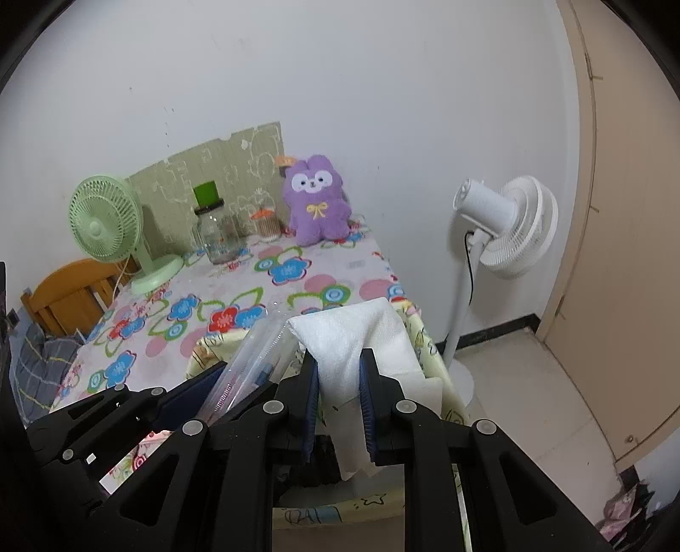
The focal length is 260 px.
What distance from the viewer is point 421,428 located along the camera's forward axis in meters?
0.068

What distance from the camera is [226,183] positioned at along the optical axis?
23.72 inches

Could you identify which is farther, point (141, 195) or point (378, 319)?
point (141, 195)

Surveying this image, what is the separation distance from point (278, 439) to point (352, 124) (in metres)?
0.676

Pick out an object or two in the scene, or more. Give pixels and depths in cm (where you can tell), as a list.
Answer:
- white floor fan (501,237): 56.3 cm
- wooden chair (68,293)
- white folded cloth (357,339): 12.2 cm

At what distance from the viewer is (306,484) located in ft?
0.553

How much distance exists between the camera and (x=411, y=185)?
0.669 meters

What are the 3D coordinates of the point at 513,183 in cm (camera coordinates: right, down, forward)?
(47.7, -29.2, 55.0)

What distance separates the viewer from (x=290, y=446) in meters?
0.066

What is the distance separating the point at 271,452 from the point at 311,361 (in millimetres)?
48

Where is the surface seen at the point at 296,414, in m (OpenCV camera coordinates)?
(-0.013, 0.040, 0.077)

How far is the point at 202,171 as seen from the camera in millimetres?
571

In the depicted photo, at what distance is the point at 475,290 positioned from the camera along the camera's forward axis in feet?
3.088

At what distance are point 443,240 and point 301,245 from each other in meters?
0.469

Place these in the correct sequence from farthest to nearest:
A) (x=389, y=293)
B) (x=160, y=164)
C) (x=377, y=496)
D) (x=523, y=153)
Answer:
(x=523, y=153), (x=160, y=164), (x=389, y=293), (x=377, y=496)

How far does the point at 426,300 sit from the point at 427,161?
0.490 m

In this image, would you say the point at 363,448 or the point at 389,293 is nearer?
the point at 363,448

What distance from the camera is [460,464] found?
6.2 centimetres
